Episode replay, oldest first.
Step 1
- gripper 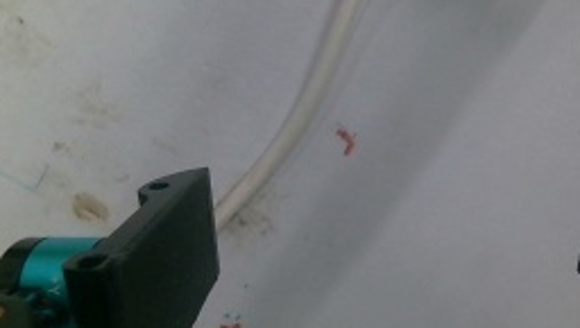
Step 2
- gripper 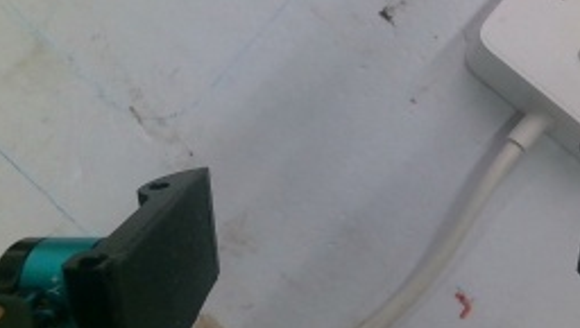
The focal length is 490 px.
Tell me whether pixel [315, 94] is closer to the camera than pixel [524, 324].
no

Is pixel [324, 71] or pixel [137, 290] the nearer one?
pixel [137, 290]

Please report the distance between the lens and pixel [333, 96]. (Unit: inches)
9.0

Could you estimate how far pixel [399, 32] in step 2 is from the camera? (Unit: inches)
9.0

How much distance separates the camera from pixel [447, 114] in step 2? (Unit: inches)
8.6

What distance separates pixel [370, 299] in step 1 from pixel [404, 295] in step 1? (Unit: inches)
0.6

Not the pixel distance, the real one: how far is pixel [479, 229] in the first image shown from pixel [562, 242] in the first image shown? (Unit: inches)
1.5

